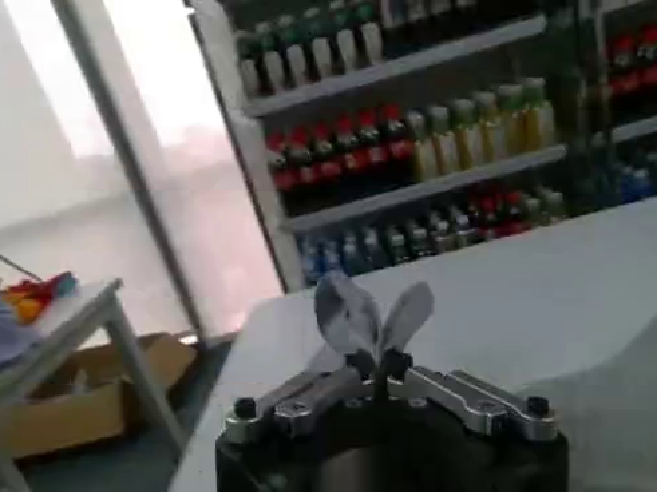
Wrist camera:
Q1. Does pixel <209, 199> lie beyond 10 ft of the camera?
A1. No

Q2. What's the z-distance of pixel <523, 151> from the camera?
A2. Approx. 4.3 ft

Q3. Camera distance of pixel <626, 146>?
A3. Approx. 4.7 ft

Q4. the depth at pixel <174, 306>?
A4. Approx. 7.1 ft

